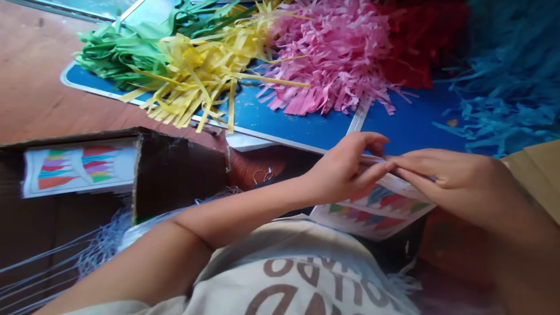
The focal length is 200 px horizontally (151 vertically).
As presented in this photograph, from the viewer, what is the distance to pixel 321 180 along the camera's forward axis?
217 millimetres

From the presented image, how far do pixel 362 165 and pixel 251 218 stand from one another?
166mm

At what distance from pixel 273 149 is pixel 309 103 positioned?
0.559m

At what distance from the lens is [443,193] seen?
169 mm

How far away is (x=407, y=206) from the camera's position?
248 mm

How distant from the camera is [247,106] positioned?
0.384 metres

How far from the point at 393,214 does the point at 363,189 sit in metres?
0.112

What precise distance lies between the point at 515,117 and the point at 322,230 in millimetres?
471

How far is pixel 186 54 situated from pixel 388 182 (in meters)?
0.438

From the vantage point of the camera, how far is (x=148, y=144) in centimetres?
50.7

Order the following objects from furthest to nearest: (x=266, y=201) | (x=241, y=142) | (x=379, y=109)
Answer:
(x=241, y=142)
(x=379, y=109)
(x=266, y=201)

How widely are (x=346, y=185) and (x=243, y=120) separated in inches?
10.27

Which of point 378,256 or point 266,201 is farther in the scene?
point 378,256

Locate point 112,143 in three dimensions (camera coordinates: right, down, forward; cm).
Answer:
(-38.4, -4.8, 52.7)

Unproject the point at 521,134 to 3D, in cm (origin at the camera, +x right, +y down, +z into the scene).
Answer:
(44.9, -5.3, 28.9)

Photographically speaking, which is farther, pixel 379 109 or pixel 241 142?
pixel 241 142

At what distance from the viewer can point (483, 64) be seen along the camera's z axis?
0.299m

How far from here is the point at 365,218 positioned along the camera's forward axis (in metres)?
0.312

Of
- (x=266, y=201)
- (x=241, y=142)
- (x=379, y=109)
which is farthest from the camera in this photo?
(x=241, y=142)

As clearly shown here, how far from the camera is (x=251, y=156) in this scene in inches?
36.07

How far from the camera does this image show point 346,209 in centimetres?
31.5

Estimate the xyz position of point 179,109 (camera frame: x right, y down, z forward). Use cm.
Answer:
(-18.3, -12.0, 38.8)
